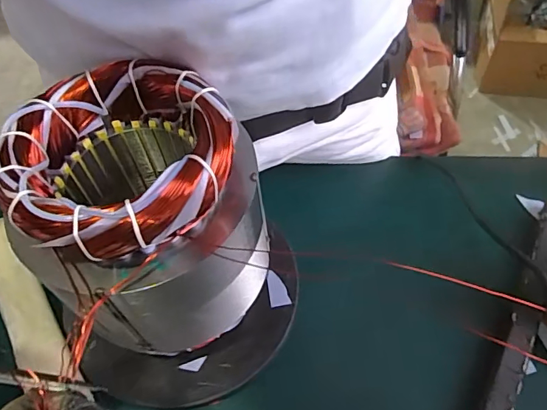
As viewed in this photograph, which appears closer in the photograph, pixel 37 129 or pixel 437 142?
pixel 37 129

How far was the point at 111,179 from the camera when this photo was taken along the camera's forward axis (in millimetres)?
343

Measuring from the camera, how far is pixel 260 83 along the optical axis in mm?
310

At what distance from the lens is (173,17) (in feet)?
0.799

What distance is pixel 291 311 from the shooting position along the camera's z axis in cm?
37.9

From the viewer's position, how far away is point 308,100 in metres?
0.333

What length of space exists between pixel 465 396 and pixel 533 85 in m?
1.423

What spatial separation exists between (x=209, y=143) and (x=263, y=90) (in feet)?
0.285

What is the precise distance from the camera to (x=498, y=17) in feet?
4.484

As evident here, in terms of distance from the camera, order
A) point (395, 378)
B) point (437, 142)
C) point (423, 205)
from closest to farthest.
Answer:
point (395, 378) < point (423, 205) < point (437, 142)

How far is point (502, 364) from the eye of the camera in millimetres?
340

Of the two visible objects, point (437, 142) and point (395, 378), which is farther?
point (437, 142)

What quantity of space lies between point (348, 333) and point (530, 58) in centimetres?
134.4

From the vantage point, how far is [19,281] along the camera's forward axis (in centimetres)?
38.5

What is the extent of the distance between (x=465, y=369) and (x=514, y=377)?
1.29 inches

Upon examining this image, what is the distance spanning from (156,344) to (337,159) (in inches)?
9.63

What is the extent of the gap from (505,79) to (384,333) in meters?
1.346

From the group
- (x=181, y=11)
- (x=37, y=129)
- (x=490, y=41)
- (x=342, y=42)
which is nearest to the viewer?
(x=181, y=11)

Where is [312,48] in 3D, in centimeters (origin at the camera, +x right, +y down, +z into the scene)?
(2.5, -10.0, 29.8)

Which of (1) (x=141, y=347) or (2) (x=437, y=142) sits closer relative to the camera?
(1) (x=141, y=347)

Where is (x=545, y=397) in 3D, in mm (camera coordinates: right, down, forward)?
(198, 140, 340)

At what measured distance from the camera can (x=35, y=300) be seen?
1.237 ft

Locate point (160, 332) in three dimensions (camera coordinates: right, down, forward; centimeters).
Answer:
(-7.4, 8.4, 30.2)
